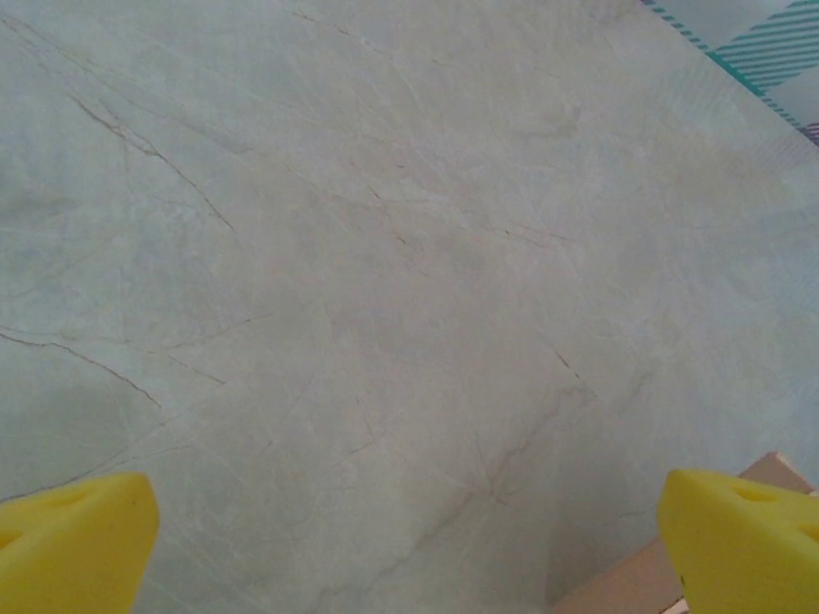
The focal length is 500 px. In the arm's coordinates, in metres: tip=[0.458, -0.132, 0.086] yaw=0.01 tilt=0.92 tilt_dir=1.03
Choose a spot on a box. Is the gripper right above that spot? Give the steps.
Box: at (612, 594)
Where the gripper would land: (279, 486)
Offset right in the picture: about 0.107 m
Offset up in the picture: about -0.037 m
Picture right, in the arm's axes = (cos(yaw), sin(yaw)) = (cos(0.01), sin(0.01)) = (1.000, 0.010)
Picture up, in the arm's axes = (-sin(yaw), cos(yaw)) = (-0.010, 1.000)
Move = offset right * picture right + offset up * picture up = 0.107 * (1.000, 0.010) + (-0.037) * (-0.010, 1.000) = (0.107, -0.036) m
Target = tip + move = (0.458, -0.132) + (0.107, -0.036) = (0.565, -0.168) m
Distance to move = sqrt(0.107^2 + (-0.036)^2) = 0.113 m
Lined up (within 0.02 m)? 0.113 >= 0.02, so no
